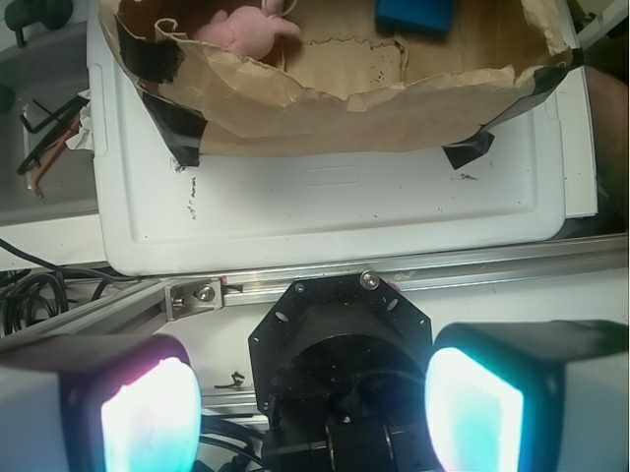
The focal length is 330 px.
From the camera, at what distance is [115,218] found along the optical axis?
10.93 inches

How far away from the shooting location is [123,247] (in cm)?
27.6

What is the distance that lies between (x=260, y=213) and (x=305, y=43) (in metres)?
0.150

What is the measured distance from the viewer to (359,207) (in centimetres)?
27.9

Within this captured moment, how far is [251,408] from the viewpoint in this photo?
272 mm

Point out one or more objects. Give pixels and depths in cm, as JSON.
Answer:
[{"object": "block", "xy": [414, 15], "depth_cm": 26.0}, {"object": "metal rail", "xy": [472, 265], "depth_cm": 27.6}]

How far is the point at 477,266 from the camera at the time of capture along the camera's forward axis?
0.904 feet

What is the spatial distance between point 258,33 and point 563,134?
0.286m

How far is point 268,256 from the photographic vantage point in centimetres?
27.7

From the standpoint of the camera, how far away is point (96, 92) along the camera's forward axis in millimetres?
277

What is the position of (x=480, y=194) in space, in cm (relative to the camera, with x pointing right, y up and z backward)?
(15.9, 4.1, -27.9)

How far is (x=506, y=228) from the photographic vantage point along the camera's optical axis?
27.8 centimetres

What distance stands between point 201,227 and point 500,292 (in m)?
0.266

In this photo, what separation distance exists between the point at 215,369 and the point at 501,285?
0.847 ft

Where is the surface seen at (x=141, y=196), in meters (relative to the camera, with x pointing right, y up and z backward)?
(-0.138, 0.039, -0.281)
